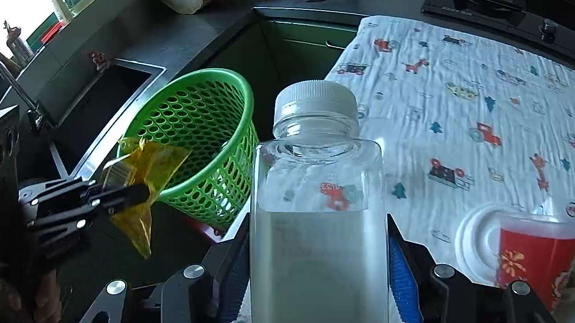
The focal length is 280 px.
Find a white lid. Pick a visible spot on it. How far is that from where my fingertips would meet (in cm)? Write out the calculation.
Where the fingertips would meet: pixel (318, 226), depth ≈ 12.9 cm
White lid: pixel (308, 97), depth ≈ 11.2 cm
Ahead = object depth − fingertip depth = 11.2 − 12.9 = -1.7 cm
Right of the fingertips ≈ -0.4 cm
Down from the fingertips ≈ -5.8 cm
Distance = √(ahead² + right² + down²) = √((-1.7)² + (-0.4)² + (-5.8)²) = 6.1 cm
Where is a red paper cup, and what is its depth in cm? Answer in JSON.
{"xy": [536, 246], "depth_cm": 13.3}
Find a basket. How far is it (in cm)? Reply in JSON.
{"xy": [201, 111], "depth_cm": 53.1}
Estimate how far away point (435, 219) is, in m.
0.26
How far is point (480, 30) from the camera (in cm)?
44.6
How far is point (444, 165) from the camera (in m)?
0.29
